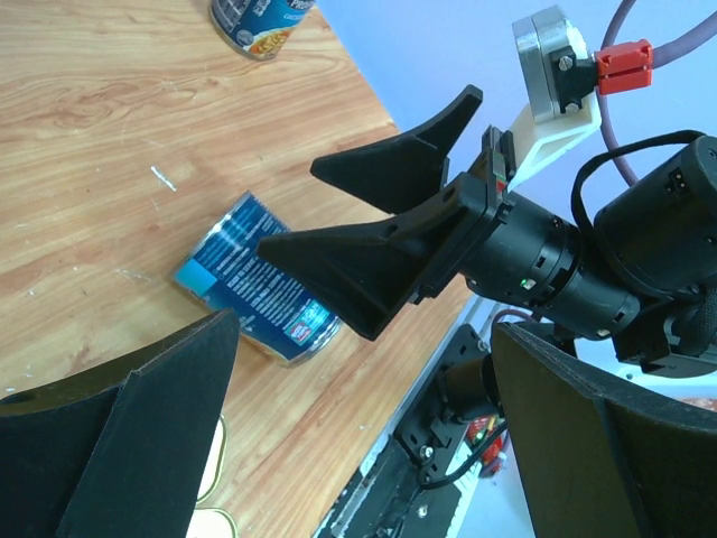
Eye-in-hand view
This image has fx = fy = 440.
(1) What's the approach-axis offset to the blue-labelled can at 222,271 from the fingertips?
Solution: Roughly 97 mm
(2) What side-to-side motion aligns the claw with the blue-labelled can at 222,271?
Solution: 93 mm to the left
